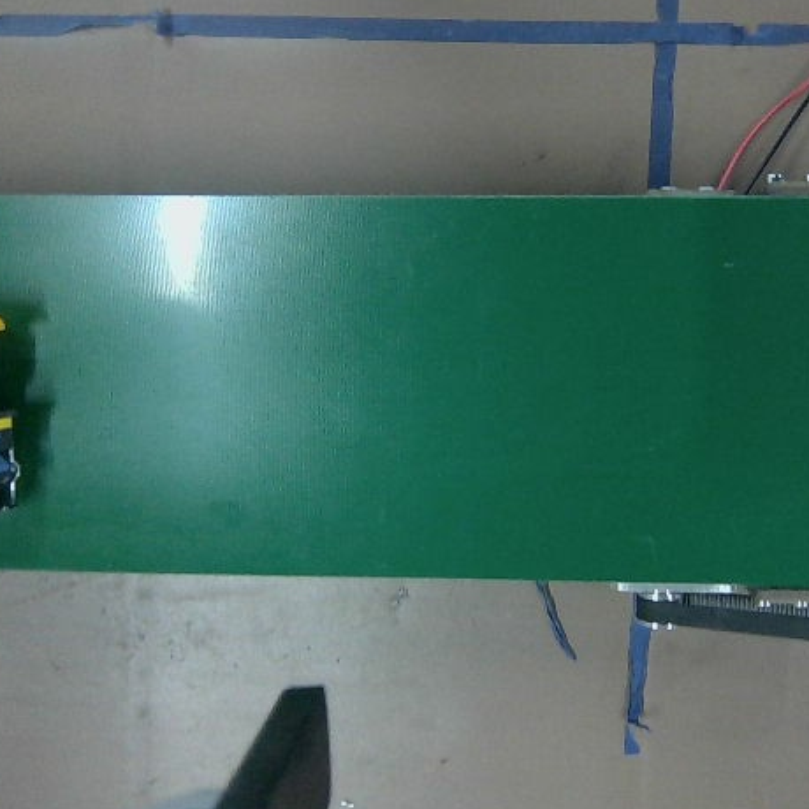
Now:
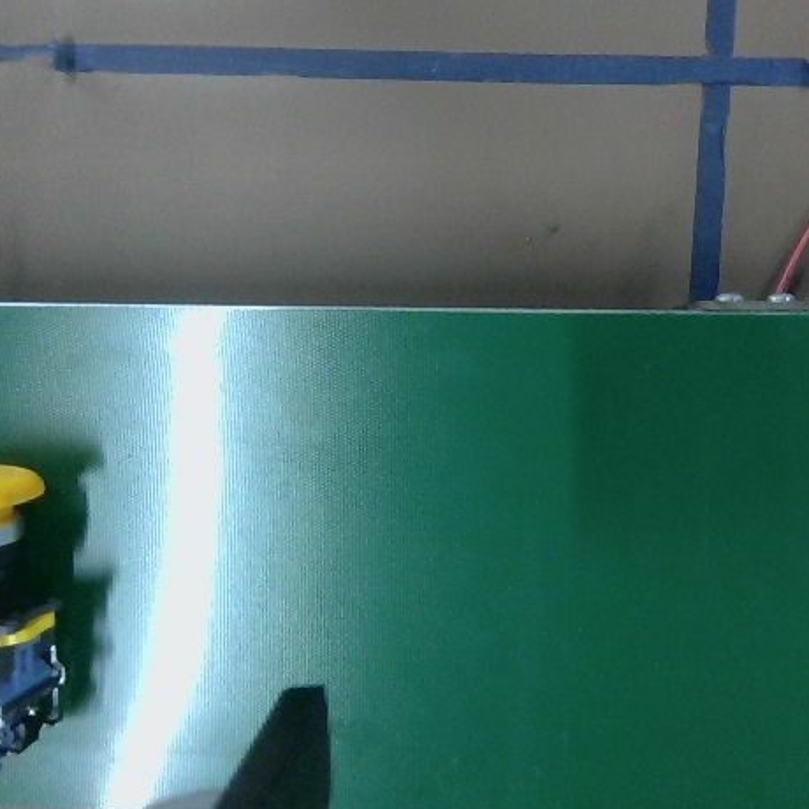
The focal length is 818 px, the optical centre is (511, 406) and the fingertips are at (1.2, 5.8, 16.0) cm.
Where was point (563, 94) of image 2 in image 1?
[548, 51]
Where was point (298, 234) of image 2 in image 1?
[339, 158]
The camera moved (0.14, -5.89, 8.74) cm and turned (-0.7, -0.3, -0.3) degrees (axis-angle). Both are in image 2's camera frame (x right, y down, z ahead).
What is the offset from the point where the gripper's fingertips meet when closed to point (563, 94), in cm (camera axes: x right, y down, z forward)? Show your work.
Same point in image 1: (548, 51)
Lens distortion: small
Without the rotation = (548, 51) rotated by (0.7, 0.3, 0.3) degrees = (554, 39)
Shift in y = 39 - 94 = -55 px
Pixels from centre = 39 - 406 = -367 px
Depth = (focal length * move down - pixels from centre * move ahead) / shift = (818 * (-5.89) - (-367) * 8.74) / (-55) = (-4818.02 - (-3207.58)) / (-55) = -1610.44 / (-55) = 29.3 cm
Right of the camera = (x - centre x) * depth / focal length = (563 - 511) * 29.3 / 818 = 1.9 cm
Down from the camera = (y - centre y) * depth / focal length = (94 - 406) * 29.3 / 818 = -11.2 cm
Offset = (right, down, depth) - fingertips = (1.9, -11.2, 29.3) - (1.2, 5.8, 16.0) = (0.7, -17.0, 13.3) cm
Would the fingertips close on that exact spot? no
